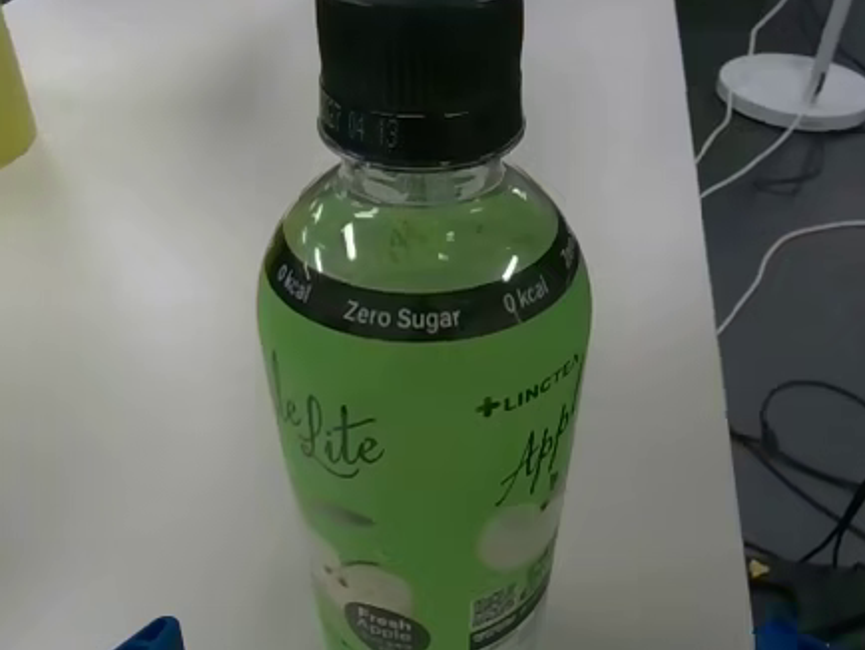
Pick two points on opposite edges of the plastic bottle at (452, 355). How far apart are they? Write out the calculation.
Physical size ≈ 5.8 cm
Endpoints: (264, 355), (586, 355)
Apparent size = 586 - 264 = 322 px
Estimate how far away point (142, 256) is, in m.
0.424
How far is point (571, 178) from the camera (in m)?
0.498
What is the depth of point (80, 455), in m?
0.321
